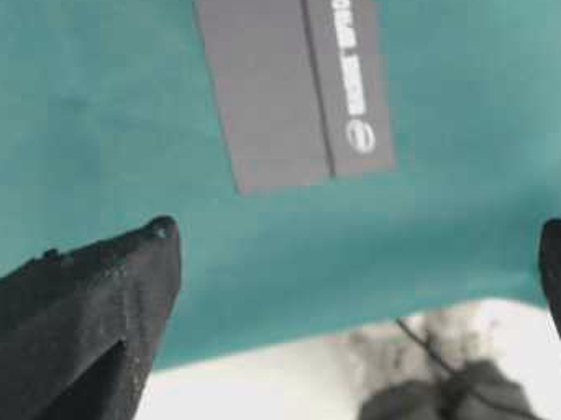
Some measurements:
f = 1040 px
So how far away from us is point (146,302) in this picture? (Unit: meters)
0.153 m

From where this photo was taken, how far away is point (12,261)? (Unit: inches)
17.3 in

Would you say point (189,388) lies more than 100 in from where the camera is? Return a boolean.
false

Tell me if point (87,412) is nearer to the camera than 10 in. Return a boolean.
true

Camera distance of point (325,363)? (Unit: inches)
55.0 in

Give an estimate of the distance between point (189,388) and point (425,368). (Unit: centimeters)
31.5 cm

